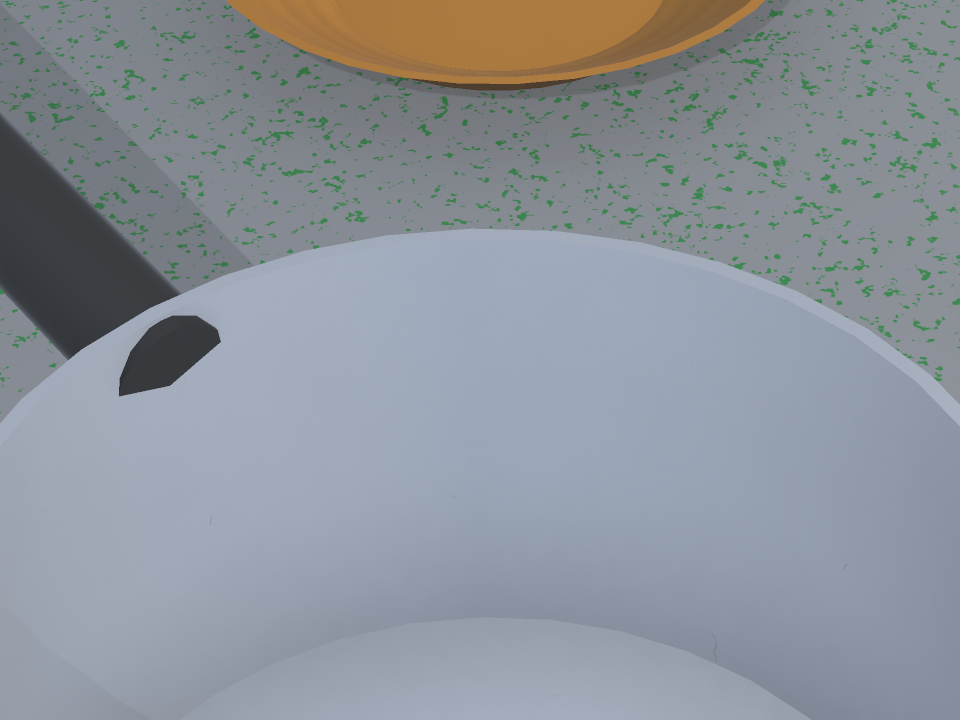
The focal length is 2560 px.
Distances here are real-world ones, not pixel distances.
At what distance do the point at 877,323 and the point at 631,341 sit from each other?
0.137 meters

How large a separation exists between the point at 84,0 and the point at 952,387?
0.868ft

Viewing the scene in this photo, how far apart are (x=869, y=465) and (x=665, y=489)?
0.163 ft

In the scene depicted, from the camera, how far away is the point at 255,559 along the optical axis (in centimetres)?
47.4

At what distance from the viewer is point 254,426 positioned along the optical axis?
45.6 centimetres

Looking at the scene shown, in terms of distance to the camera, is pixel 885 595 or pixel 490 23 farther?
pixel 490 23

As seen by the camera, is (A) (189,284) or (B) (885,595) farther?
(A) (189,284)

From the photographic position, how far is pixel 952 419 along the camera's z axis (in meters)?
0.407

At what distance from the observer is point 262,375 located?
1.478ft

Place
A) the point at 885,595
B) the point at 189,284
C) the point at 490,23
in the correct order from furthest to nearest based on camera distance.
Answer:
the point at 490,23
the point at 189,284
the point at 885,595

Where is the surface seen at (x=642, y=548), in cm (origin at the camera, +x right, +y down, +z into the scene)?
(3.1, 3.5, 48.2)

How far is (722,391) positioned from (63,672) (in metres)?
0.125

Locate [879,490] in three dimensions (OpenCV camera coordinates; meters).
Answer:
(0.068, 0.022, 0.433)

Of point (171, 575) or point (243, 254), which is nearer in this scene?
point (171, 575)

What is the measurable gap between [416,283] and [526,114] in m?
0.198

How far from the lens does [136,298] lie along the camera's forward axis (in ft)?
1.420

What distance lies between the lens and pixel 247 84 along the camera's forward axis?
0.653m

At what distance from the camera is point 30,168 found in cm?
45.1

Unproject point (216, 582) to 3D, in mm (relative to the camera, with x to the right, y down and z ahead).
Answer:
(-48, 41, 471)

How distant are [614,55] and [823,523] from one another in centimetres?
22.3

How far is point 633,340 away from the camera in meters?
0.453

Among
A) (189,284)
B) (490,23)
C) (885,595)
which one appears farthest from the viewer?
(490,23)

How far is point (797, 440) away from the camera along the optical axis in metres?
0.445
